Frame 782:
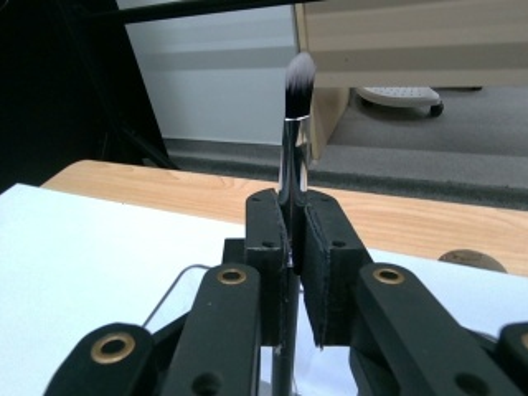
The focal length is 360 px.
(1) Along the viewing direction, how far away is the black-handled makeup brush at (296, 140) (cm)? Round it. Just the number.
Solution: 9
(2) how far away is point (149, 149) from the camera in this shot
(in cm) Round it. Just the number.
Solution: 150
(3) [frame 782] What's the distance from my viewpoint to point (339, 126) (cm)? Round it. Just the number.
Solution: 172
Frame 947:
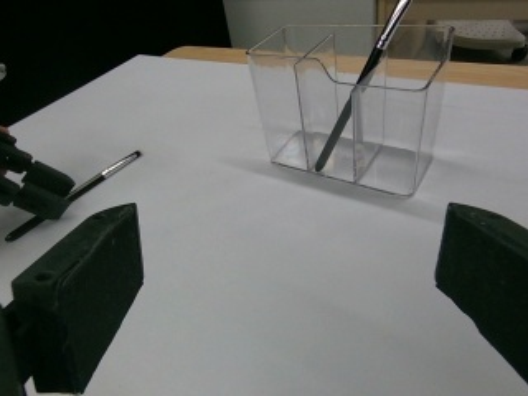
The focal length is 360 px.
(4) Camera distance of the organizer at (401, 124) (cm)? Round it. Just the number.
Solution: 23
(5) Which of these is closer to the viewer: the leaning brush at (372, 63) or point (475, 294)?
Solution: point (475, 294)
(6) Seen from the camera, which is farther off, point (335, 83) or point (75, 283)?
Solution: point (335, 83)
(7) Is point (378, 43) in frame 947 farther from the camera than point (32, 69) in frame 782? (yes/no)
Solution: No.
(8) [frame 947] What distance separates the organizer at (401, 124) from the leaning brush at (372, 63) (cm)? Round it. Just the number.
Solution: 5
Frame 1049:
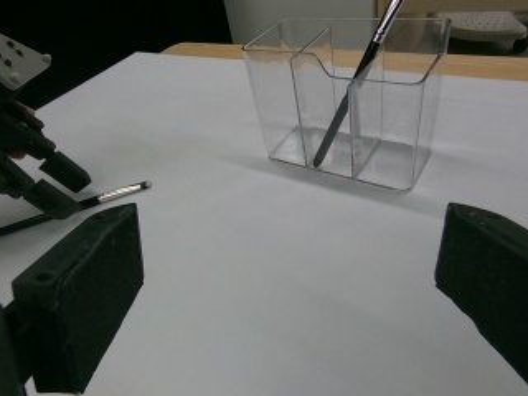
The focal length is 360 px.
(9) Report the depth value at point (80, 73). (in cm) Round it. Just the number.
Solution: 133
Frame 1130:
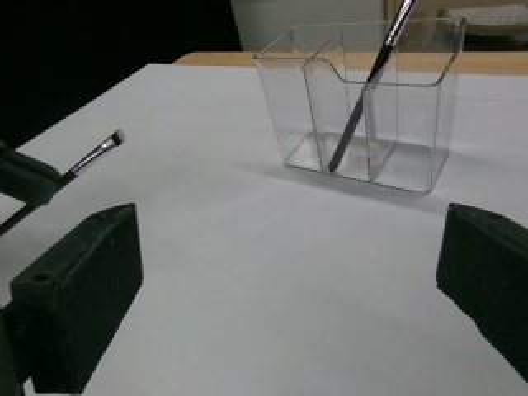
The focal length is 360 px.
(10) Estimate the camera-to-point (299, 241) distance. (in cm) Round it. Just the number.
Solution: 26
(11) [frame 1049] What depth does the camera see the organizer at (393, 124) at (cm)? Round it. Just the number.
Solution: 23
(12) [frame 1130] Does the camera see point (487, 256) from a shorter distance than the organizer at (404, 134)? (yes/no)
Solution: Yes.
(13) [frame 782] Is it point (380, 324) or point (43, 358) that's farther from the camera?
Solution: point (43, 358)
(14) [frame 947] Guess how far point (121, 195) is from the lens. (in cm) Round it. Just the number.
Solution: 33
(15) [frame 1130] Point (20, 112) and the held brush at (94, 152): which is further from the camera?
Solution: point (20, 112)
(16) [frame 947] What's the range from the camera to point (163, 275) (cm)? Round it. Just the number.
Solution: 25
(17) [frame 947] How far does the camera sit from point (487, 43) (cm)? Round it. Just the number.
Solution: 155
